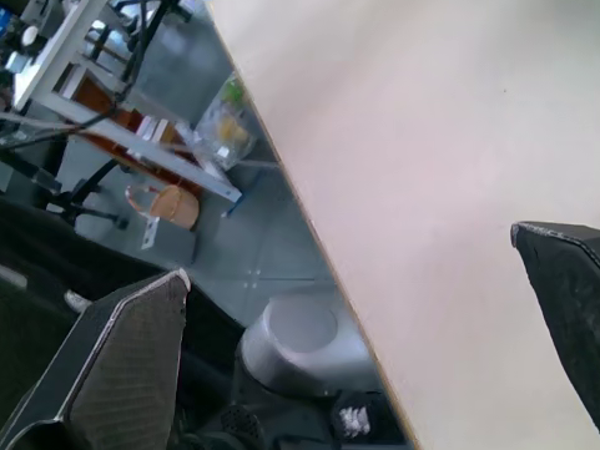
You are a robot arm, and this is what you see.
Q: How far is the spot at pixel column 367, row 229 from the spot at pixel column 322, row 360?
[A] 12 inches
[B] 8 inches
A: B
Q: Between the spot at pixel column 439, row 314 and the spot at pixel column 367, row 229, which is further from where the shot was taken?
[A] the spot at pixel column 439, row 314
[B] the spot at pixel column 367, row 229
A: B
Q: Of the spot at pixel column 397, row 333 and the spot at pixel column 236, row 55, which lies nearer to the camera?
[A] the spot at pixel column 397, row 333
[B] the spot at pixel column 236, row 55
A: A
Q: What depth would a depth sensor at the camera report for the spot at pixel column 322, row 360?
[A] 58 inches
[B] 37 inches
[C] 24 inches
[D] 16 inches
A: D
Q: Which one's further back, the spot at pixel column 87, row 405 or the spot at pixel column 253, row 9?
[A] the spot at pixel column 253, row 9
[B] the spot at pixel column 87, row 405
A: A
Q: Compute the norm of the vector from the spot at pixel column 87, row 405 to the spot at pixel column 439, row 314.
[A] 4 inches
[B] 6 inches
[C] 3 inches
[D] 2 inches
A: B
